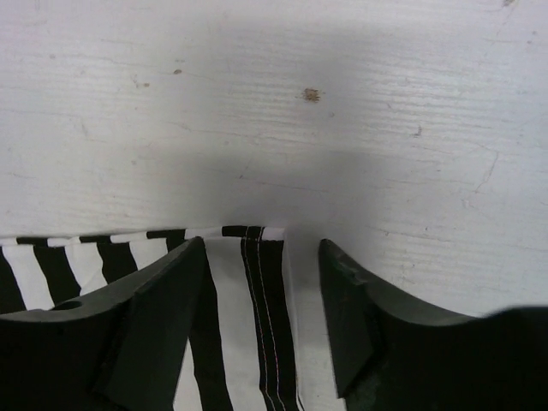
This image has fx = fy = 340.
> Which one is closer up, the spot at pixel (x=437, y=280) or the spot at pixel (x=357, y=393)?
spot at pixel (x=357, y=393)
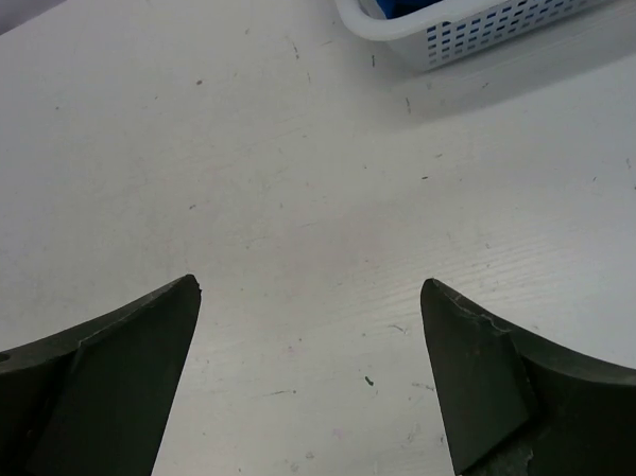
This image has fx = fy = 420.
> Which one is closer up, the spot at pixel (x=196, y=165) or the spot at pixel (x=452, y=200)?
spot at pixel (x=452, y=200)
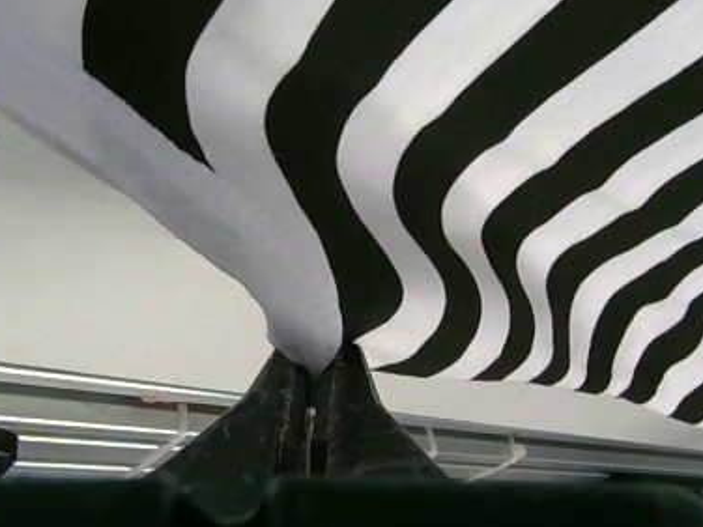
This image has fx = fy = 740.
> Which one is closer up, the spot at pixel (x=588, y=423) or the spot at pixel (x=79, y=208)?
spot at pixel (x=79, y=208)
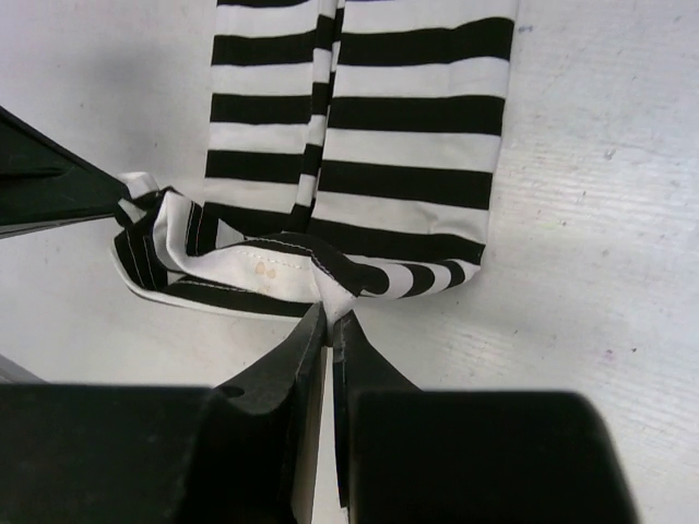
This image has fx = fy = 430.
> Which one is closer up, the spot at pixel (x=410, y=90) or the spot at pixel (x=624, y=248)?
spot at pixel (x=624, y=248)
